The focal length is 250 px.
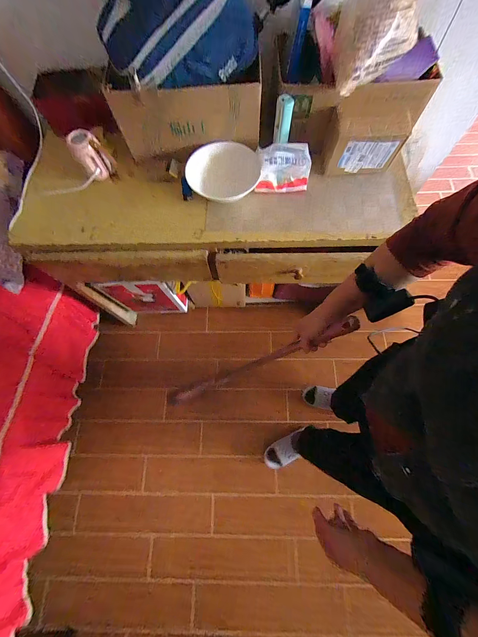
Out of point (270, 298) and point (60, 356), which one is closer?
point (60, 356)

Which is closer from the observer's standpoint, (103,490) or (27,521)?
(27,521)

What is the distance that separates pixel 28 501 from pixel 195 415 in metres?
0.63

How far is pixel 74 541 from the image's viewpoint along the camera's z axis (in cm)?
103.8

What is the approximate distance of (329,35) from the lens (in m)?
0.60

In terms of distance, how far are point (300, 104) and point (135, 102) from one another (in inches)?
15.80

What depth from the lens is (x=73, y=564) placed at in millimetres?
1001

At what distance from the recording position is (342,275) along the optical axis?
729 mm

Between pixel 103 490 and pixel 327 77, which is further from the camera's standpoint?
pixel 103 490

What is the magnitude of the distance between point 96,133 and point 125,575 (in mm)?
1635

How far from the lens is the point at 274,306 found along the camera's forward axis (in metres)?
1.37

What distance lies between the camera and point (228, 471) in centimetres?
114.4

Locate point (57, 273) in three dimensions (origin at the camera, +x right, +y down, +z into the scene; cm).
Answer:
(-55.1, -13.6, 75.0)

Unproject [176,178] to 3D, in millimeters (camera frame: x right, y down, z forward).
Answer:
(-177, -397, 702)

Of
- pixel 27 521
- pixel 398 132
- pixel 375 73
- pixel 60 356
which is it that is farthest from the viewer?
pixel 60 356

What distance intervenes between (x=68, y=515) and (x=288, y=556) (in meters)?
0.95

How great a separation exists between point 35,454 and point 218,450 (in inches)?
27.55

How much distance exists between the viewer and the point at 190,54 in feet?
1.77

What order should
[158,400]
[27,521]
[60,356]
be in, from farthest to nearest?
[158,400] > [60,356] > [27,521]

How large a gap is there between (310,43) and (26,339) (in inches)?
49.53

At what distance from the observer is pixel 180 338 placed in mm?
1354

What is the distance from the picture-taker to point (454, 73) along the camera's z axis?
757 mm

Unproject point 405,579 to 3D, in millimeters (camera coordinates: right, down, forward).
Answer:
(233, 366, 346)
